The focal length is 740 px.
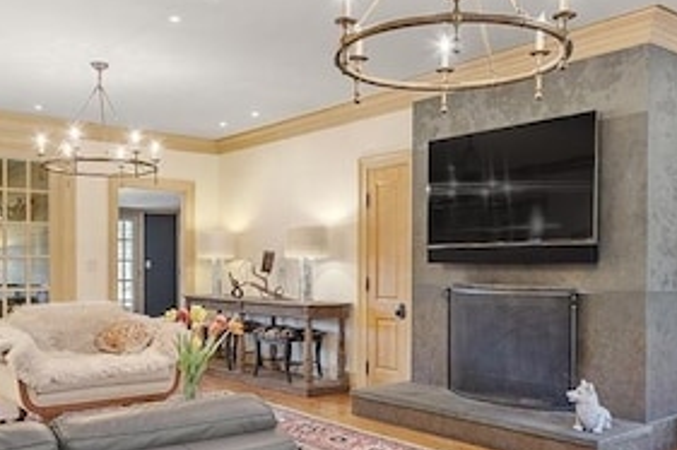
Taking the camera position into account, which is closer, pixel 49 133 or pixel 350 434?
pixel 350 434

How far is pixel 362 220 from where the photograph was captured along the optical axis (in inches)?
268

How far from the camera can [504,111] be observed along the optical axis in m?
5.45

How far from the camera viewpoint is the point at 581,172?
4.80 meters

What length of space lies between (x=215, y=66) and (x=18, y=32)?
1.40 metres

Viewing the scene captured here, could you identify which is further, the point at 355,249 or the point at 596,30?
the point at 355,249

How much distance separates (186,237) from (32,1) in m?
4.42

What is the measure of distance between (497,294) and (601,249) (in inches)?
32.2

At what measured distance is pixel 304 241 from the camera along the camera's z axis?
7.10 meters

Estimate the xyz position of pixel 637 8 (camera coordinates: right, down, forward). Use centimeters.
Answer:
(177, -126, 448)

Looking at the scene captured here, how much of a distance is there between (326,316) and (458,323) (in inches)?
67.2

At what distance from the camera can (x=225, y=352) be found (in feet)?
25.4

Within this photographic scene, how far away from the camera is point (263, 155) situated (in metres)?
8.23

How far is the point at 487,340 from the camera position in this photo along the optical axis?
5.28 m

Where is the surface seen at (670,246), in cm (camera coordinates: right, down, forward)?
(211, 15, 468)

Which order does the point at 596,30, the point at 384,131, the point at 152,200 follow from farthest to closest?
the point at 152,200 → the point at 384,131 → the point at 596,30

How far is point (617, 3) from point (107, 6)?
299cm

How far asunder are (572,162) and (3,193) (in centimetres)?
555

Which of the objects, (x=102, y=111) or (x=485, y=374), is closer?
(x=485, y=374)

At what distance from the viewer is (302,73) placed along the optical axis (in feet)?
19.5

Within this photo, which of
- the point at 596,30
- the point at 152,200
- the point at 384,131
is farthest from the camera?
the point at 152,200

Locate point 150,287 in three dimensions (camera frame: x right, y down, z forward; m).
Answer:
(-2.85, 0.98, 11.18)

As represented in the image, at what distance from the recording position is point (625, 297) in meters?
4.59
